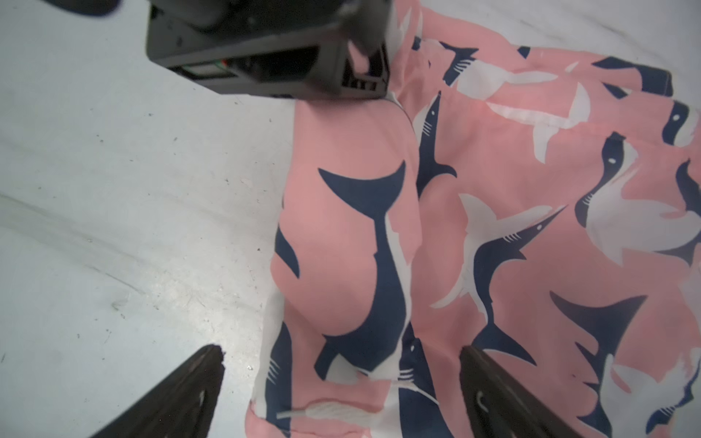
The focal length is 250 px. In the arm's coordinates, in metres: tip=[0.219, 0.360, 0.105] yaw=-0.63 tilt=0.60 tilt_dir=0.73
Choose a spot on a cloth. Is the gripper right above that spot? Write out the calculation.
Cloth: pixel (490, 216)
Spot straight below the gripper: (328, 307)
Offset right in the image ≈ 0.128 m
Offset up in the image ≈ 0.066 m
Image right, in the arm's axes = (cos(yaw), sin(yaw)) = (cos(-0.63), sin(-0.63)) = (0.808, -0.589)
Image up, in the arm's axes = (-sin(yaw), cos(yaw)) = (0.589, 0.808)
Move = offset right × image right + offset up × image up = 0.128 × (0.808, -0.589) + 0.066 × (0.589, 0.808) = (0.142, -0.022) m
Target = tip + move = (0.219, 0.360) + (0.142, -0.022) = (0.361, 0.338) m
Length of the move = √(0.142² + (-0.022)²) = 0.144 m
Lined up (within 0.02 m)? 0.144 ≥ 0.02, so no
